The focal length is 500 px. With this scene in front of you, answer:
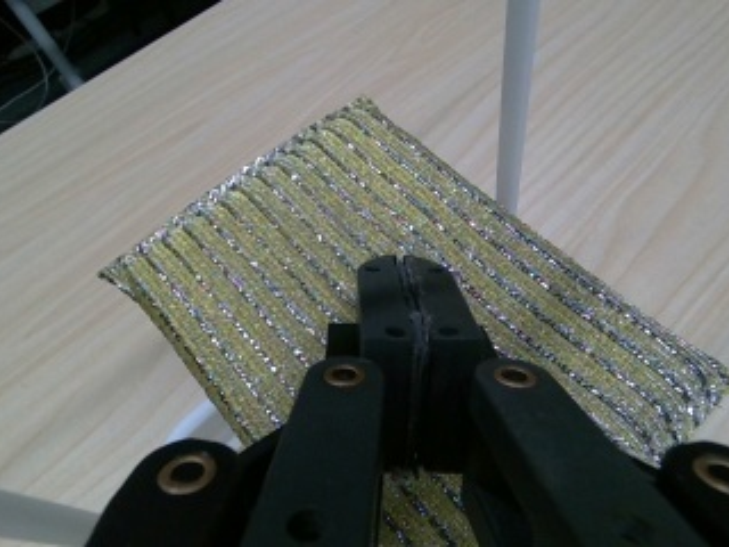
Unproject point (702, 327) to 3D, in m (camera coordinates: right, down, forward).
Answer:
(0.126, 0.020, 0.185)

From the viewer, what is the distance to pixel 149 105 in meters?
0.322

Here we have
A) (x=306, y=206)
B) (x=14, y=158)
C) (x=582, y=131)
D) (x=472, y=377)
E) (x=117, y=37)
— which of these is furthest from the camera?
(x=117, y=37)

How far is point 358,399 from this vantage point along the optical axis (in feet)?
0.221

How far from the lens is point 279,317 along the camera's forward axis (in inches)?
4.90

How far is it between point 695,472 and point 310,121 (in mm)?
263

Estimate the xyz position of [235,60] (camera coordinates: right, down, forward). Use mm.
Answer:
(-87, -145, 333)

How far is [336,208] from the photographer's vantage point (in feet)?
0.491

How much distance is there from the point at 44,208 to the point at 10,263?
3.8cm

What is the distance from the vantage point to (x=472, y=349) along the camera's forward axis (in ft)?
0.266

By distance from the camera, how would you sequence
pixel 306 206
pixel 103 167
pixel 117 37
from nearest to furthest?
pixel 306 206
pixel 103 167
pixel 117 37

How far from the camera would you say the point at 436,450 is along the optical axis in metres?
0.083

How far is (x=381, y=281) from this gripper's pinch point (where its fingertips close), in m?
0.015

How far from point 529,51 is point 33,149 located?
1.051ft

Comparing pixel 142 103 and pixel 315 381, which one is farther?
pixel 142 103

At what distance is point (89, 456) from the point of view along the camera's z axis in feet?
0.641

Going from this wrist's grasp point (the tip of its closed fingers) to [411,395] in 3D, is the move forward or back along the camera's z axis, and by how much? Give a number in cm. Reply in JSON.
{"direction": "back", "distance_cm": 2.9}

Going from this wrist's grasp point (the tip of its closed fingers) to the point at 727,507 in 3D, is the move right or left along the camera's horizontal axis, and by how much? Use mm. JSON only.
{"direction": "right", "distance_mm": 31}

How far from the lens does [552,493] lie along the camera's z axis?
0.169 ft

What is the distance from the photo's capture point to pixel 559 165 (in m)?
0.238

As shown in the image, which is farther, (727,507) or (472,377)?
(472,377)

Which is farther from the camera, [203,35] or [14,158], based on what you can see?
[203,35]

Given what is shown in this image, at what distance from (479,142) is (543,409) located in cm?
21.1

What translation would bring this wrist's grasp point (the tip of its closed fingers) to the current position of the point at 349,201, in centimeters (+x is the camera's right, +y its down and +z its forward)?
(-1.3, -2.9, 3.7)

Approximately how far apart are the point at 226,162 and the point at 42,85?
5.470ft

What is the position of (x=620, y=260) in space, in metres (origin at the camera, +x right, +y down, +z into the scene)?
(0.106, -0.005, 0.205)

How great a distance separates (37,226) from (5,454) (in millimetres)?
130
